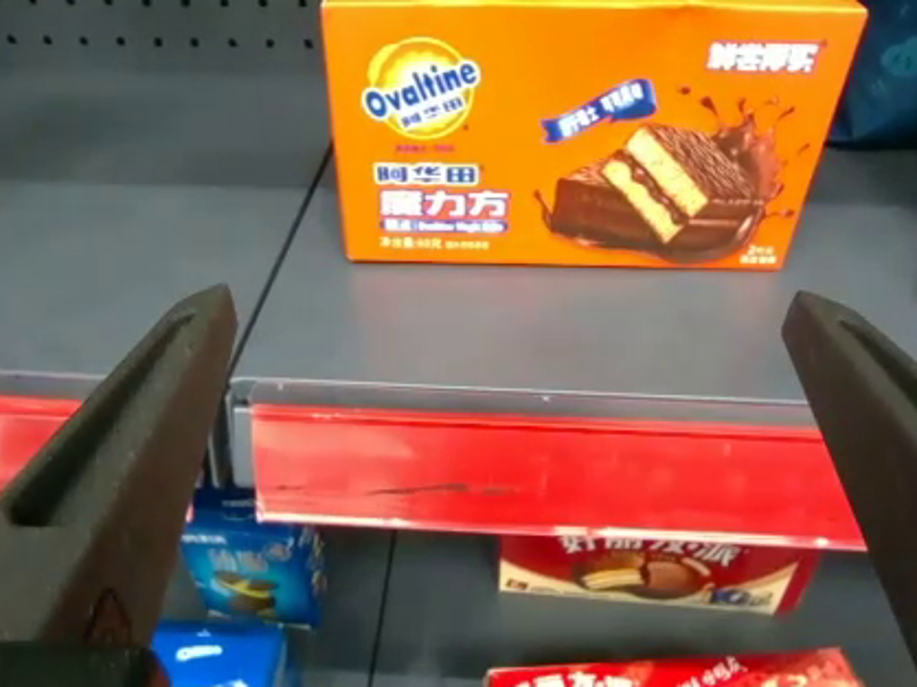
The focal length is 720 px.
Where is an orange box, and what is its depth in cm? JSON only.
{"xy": [582, 115], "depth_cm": 26.1}
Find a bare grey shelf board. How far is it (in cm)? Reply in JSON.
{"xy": [463, 628], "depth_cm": 62.8}
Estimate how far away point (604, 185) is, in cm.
28.0
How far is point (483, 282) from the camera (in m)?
0.291
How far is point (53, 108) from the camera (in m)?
0.415
